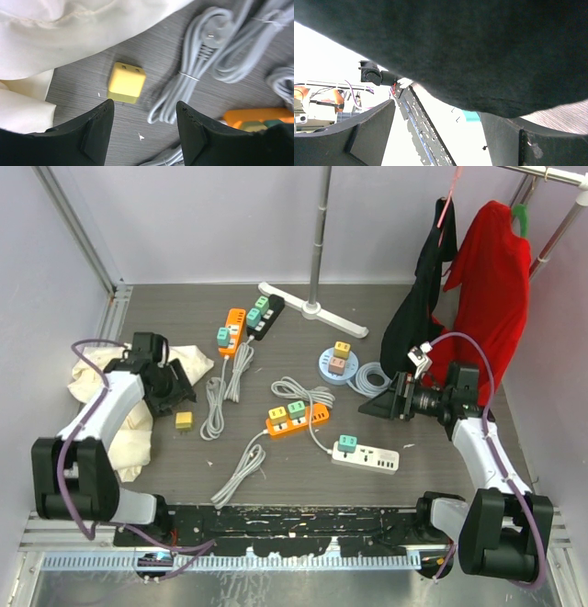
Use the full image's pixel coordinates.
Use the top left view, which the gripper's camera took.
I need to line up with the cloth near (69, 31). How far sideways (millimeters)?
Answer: 60 mm left.
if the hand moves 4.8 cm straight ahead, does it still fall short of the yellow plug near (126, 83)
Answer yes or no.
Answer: No.
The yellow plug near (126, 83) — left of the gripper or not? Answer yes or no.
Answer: Yes.
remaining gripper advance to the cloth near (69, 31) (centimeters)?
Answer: ~2.8 cm.
